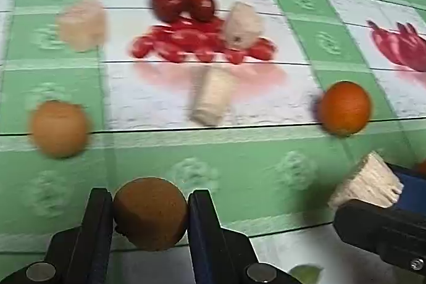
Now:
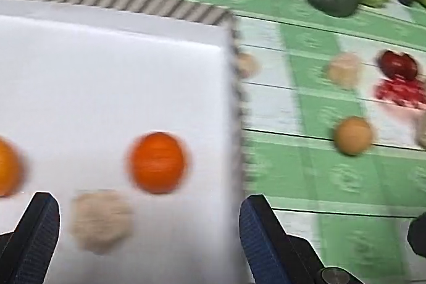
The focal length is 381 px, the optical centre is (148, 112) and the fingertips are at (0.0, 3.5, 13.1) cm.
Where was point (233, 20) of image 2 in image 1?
out of view
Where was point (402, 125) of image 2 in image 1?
[170, 93]
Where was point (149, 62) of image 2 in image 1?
out of view
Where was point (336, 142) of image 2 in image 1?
[36, 138]
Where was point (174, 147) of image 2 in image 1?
out of view
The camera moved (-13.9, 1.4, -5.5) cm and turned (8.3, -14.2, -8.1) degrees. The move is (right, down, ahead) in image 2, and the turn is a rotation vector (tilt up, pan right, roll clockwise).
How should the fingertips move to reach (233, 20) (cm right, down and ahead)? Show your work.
Match in image 1: out of view, so can't triangulate
Depth by eye ≈ 27.8 cm
Right of the camera ≈ 6.5 cm
Down from the camera ≈ -7.0 cm
Offset = (right, down, depth) - fingertips = (6.5, -7.0, 27.8) - (0.0, 3.5, 13.1) = (6.5, -10.5, 14.7) cm
Is that point where the fingertips would close? no
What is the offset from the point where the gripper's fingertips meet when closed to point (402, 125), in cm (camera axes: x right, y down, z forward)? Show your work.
Match in image 1: (170, 93)
Lens distortion: too large to triangulate
Depth by eye ≈ 25.2 cm
Right of the camera ≈ 20.0 cm
Down from the camera ≈ 1.0 cm
Offset = (right, down, depth) - fingertips = (20.0, 1.0, 25.2) - (0.0, 3.5, 13.1) = (20.0, -2.5, 12.1) cm
Is that point where the fingertips would close? no
